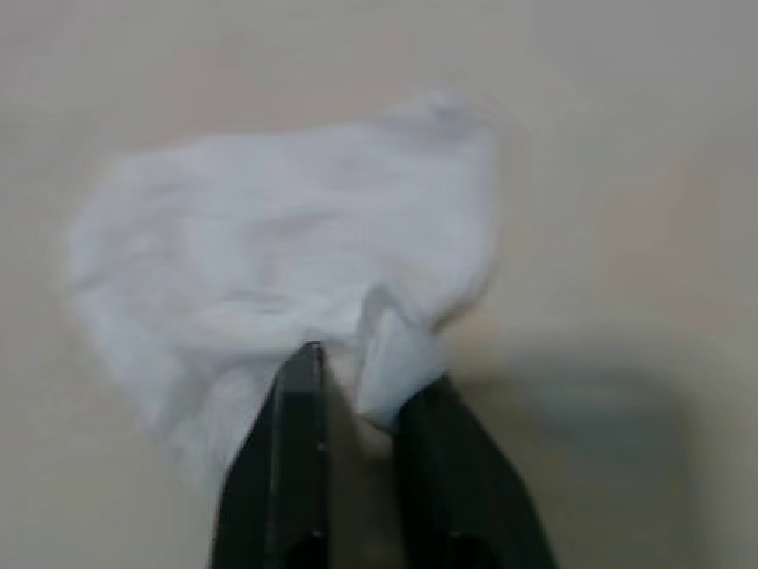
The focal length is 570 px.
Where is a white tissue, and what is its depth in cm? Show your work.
Location: (222, 252)
Edge pixels: (91, 340), (490, 250)
Span in pixels = √((490 - 91)² + (340 - 250)²) = 409 px
Real span ≈ 8.2 cm
Distance from the camera = focal length · real span / span in pixels = 570 · 8.2 / 409 = 11.4 cm
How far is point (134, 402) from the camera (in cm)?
11.1
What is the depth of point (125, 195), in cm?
13.5
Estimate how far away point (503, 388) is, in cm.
9.5
